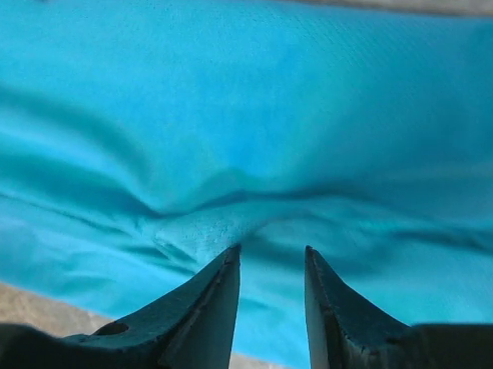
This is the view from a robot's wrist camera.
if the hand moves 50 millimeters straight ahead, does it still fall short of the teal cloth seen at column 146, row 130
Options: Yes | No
Yes
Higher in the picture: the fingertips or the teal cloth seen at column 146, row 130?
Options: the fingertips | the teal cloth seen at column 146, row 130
the teal cloth seen at column 146, row 130
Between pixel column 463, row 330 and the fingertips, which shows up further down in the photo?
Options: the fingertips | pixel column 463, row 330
pixel column 463, row 330
